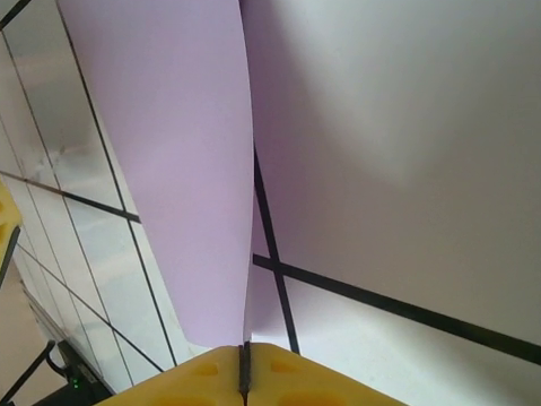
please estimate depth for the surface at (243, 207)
The camera is 0.120 m from the surface at (243, 207).
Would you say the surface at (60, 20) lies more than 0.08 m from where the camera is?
Yes.
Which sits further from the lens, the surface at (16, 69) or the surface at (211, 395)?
The surface at (16, 69), by depth.
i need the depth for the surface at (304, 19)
About 0.085 m.
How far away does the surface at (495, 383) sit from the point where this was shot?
I'd say 0.085 m.
